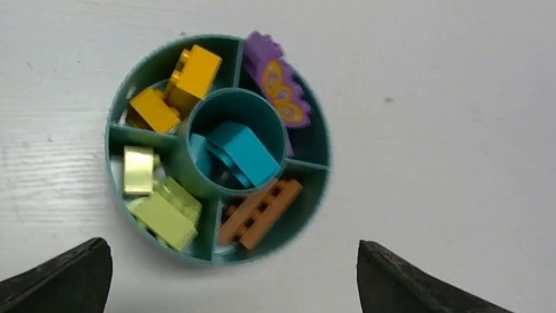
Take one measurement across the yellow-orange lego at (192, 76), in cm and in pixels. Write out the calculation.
Physical size ≈ 4.2 cm
Edge pixels: (177, 108), (206, 49)
Size in the image = √((206 - 177)² + (108 - 49)²) = 66 px
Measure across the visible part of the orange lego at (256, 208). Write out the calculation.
Physical size ≈ 6.1 cm
Edge pixels: (229, 242), (280, 180)
Size in the image = √((280 - 229)² + (242 - 180)²) = 80 px
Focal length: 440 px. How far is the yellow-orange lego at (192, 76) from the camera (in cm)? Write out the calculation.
Depth = focal length · physical size / size in the image = 440 · 4.2 / 66 = 28.0 cm
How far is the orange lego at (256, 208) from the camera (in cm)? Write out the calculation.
Depth = focal length · physical size / size in the image = 440 · 6.1 / 80 = 33.5 cm
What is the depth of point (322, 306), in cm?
39.8
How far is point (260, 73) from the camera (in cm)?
27.2
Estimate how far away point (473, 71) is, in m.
0.473
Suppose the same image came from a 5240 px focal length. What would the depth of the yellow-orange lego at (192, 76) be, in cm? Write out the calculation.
Depth = focal length · physical size / size in the image = 5240 · 4.2 / 66 = 333.5 cm
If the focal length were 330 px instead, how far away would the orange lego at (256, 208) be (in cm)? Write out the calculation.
Depth = focal length · physical size / size in the image = 330 · 6.1 / 80 = 25.2 cm
